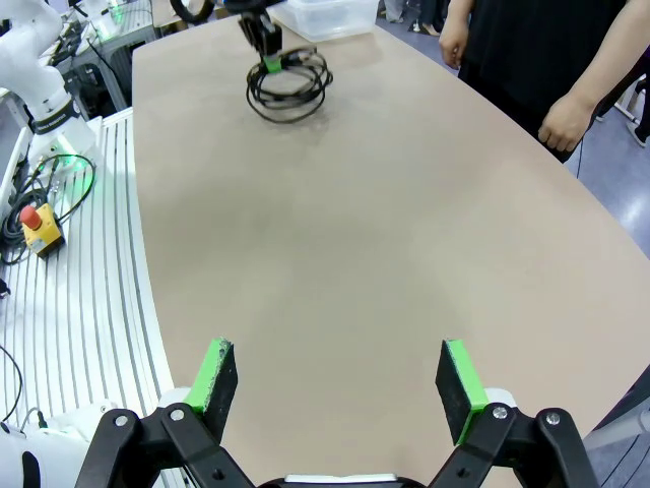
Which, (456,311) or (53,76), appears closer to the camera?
(456,311)

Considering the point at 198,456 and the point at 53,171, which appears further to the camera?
the point at 53,171

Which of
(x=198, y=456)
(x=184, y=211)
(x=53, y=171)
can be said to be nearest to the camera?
(x=198, y=456)

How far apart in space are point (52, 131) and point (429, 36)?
3205mm

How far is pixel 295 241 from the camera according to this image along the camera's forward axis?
413 mm

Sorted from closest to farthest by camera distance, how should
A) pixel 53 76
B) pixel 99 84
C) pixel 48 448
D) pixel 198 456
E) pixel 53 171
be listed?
pixel 198 456
pixel 48 448
pixel 53 76
pixel 53 171
pixel 99 84

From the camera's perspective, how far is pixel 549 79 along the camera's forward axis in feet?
2.04

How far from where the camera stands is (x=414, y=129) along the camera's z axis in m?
0.52

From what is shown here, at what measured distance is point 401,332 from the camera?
34.4 centimetres

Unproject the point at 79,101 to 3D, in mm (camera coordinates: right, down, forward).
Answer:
(-1560, -955, 1803)

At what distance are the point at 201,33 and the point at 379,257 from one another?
84.3 cm

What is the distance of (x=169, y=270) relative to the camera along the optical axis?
39.7 cm

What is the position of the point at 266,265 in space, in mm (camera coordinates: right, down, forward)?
(-66, 14, 396)

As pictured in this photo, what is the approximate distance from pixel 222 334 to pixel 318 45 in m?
0.65

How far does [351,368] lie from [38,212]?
0.69 m

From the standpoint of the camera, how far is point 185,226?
1.424 feet

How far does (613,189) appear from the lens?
1.67 metres

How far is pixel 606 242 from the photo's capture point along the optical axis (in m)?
0.39

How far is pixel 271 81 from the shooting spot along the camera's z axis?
0.63 meters

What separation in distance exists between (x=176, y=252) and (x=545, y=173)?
516 mm

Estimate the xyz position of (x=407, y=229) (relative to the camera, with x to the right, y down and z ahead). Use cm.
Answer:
(9.3, -2.7, 41.6)

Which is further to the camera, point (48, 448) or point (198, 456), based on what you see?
point (48, 448)

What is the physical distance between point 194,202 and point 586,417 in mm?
522
